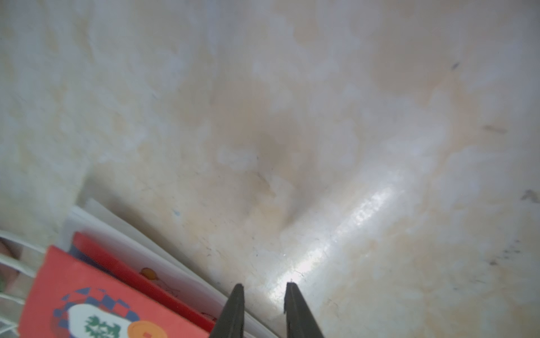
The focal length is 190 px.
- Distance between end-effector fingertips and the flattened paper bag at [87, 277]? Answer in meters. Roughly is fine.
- The fingertips are 0.10 meters from the flattened paper bag at [87, 277].
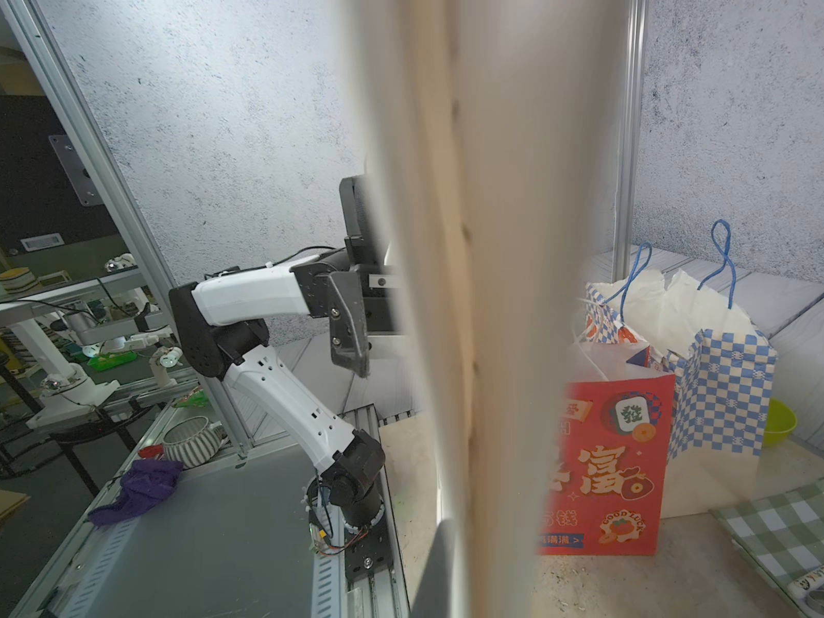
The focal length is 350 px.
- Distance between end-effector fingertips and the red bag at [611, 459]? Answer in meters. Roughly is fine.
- The fingertips are 0.39 meters from the red bag at [611, 459].
